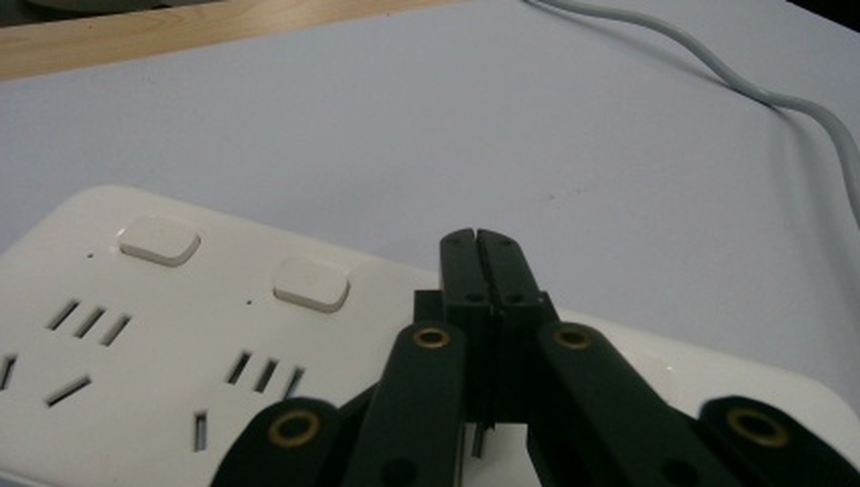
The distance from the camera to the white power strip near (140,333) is 9.8 cm.
